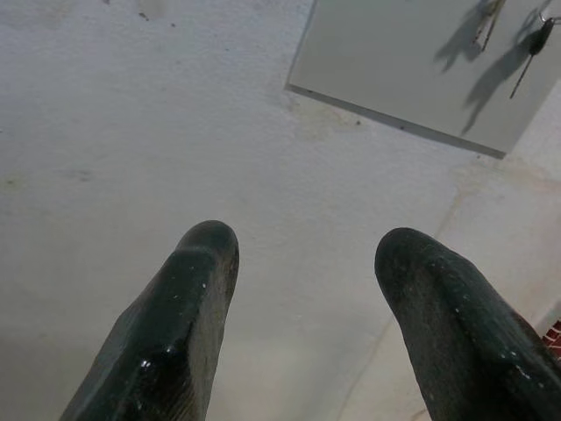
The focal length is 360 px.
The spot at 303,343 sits 572 millimetres from the camera.
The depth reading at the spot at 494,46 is 374 millimetres.
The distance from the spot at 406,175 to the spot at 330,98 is 142 millimetres.
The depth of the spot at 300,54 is 359 millimetres.
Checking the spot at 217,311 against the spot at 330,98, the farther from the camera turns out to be the spot at 330,98.
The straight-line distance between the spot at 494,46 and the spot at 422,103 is 89 millimetres.
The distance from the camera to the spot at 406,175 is 446 millimetres.
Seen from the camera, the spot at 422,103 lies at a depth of 398 millimetres.
